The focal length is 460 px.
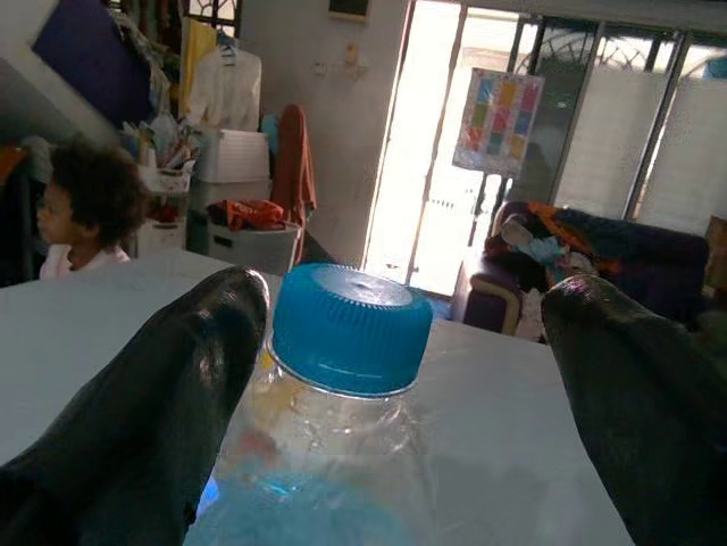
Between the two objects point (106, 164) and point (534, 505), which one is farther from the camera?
point (106, 164)

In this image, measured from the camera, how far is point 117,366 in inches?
2.50

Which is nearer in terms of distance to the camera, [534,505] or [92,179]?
[534,505]

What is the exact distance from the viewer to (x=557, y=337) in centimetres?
9.7

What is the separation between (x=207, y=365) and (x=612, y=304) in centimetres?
7.0

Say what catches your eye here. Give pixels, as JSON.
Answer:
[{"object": "clear blue-capped bottle", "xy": [340, 386]}]

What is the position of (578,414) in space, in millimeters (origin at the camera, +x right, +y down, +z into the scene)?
(41, 28, 88)

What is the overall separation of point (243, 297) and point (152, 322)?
1.8 cm

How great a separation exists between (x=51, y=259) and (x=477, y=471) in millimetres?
936

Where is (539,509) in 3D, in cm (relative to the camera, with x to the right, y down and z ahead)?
(13.2, 18.1, 34.6)

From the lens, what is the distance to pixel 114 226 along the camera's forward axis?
3.046 feet

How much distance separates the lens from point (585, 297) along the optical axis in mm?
89

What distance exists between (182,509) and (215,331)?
0.085ft

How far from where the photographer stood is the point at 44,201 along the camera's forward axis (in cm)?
90.4

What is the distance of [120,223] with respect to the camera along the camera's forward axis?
93.5 cm

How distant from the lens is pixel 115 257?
3.130 feet

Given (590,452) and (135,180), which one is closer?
(590,452)

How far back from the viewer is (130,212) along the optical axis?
938mm
